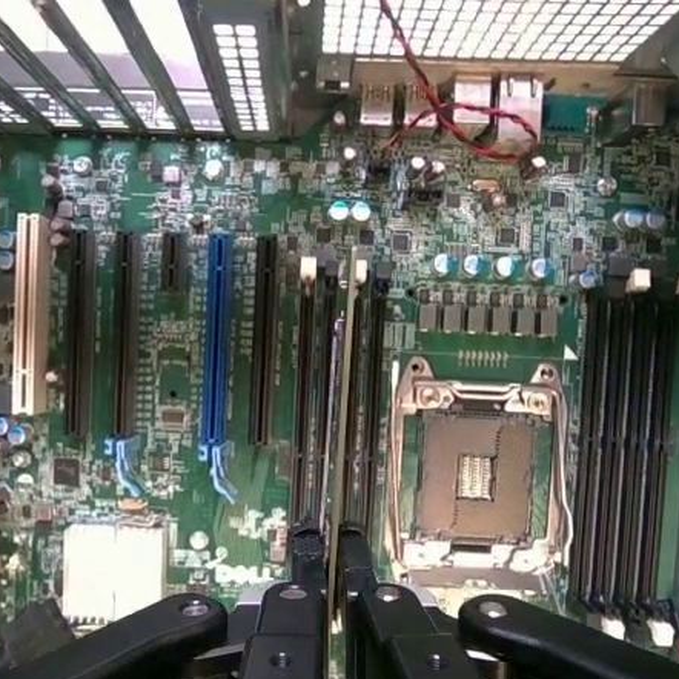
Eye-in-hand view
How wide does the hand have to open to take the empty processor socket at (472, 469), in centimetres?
I'd say 4.8 cm.

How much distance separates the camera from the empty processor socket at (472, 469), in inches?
The camera is 10.4 in from the empty processor socket at (472, 469).

